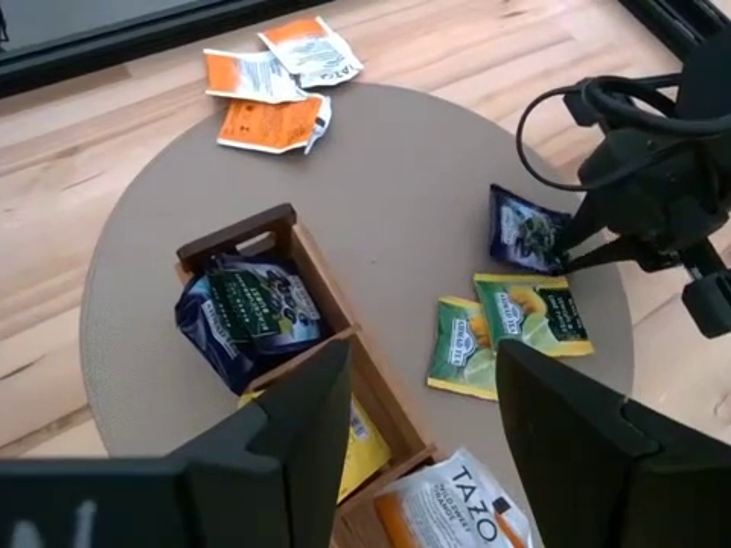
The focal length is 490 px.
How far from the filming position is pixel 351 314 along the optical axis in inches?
11.16

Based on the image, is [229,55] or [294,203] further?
[229,55]

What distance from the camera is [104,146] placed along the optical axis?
0.362 metres

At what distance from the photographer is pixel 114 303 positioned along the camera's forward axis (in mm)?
316

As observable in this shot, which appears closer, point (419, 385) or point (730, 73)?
point (730, 73)

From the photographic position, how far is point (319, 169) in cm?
37.8

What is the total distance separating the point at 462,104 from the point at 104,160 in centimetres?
28.9

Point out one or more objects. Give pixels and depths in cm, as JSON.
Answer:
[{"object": "long wooden tray", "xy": [290, 229], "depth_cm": 29.7}]

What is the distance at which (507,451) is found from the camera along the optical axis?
1.015 feet

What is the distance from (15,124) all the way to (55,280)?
13.2 cm

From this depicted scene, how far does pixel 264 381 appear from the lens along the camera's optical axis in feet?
0.840

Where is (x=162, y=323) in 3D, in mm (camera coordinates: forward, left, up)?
(315, 128, -31)

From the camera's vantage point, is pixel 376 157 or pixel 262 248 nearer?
pixel 262 248

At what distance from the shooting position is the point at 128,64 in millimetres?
396

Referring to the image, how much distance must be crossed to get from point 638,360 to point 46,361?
1.286ft

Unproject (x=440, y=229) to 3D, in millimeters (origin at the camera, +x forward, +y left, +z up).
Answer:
(371, -57, 34)

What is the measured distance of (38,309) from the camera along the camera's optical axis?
1.013ft

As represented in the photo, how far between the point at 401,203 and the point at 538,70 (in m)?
0.213
